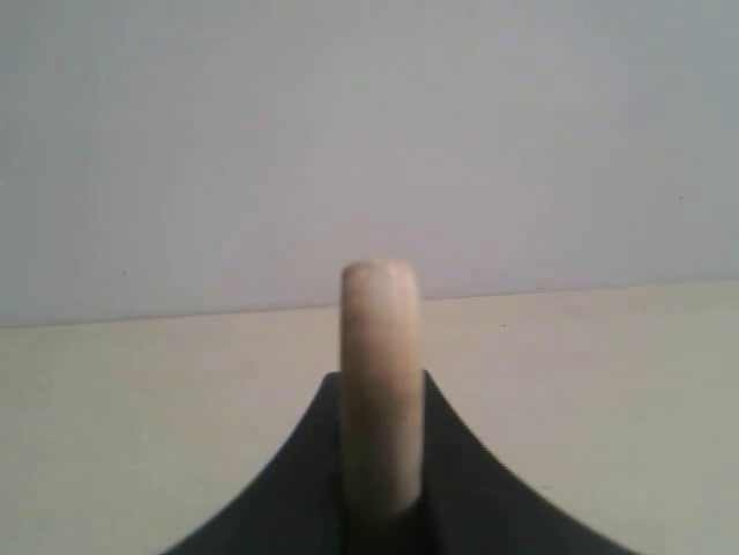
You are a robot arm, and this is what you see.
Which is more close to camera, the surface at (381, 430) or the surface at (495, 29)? the surface at (381, 430)
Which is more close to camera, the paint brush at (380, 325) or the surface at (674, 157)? the paint brush at (380, 325)
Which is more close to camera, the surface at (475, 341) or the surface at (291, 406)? the surface at (291, 406)
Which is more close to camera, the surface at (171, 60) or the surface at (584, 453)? the surface at (584, 453)
